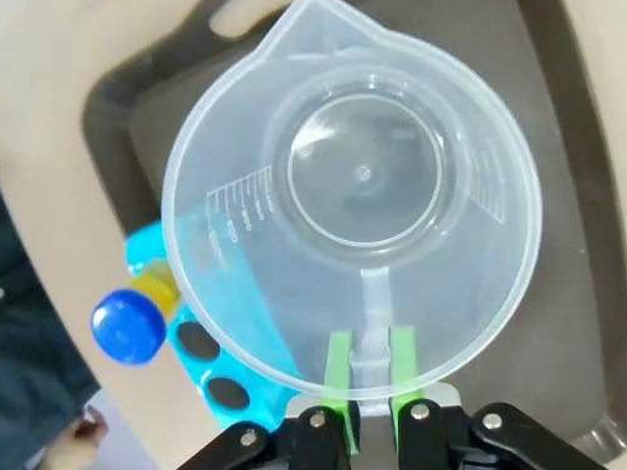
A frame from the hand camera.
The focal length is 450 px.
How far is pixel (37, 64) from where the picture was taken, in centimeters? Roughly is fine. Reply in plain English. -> From the viewpoint of this photo, pixel (37, 64) is 28 cm away.
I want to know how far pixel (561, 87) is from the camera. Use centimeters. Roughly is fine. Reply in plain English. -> Looking through the camera, pixel (561, 87) is about 22 cm away.
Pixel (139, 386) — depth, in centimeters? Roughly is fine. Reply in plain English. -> Pixel (139, 386) is at a depth of 35 cm.
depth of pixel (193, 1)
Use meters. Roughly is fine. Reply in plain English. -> The z-distance from the camera to pixel (193, 1) is 0.25 m.
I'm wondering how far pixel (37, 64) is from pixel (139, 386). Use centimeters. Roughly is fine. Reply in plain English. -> The distance separating pixel (139, 386) and pixel (37, 64) is roughly 27 cm.
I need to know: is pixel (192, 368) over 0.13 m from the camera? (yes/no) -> Yes
